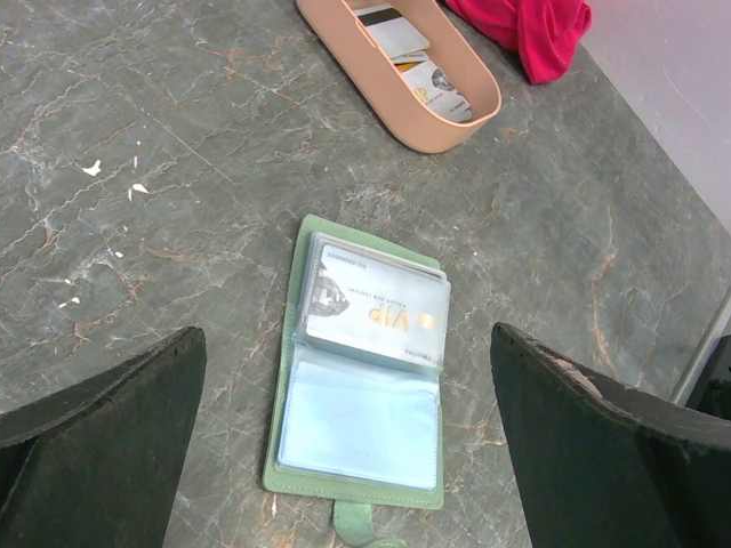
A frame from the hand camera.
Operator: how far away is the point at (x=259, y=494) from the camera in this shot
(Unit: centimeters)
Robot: approximately 23.7 centimeters
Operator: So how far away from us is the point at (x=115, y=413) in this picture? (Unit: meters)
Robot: approximately 0.090 meters
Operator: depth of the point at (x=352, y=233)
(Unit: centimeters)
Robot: approximately 31.0 centimeters
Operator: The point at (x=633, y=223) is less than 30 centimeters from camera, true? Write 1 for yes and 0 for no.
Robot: 0
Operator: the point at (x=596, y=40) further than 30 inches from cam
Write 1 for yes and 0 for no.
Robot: 0
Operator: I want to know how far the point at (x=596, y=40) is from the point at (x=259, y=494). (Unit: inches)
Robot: approximately 26.0 inches
